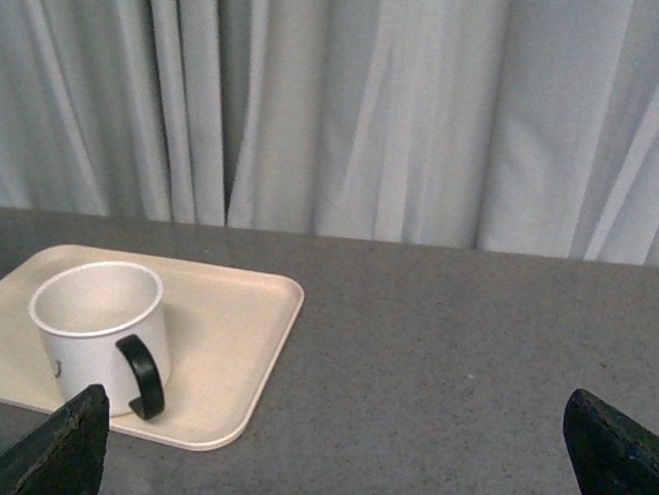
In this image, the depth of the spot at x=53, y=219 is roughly 69.8 cm.
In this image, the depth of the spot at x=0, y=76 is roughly 64.6 cm.
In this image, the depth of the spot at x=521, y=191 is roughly 58.9 cm.
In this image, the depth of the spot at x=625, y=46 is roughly 49.8 cm.
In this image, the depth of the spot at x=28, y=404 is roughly 39.9 cm.
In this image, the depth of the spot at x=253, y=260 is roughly 61.6 cm.
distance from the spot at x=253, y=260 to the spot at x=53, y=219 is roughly 29.3 cm
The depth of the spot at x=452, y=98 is 58.2 cm.
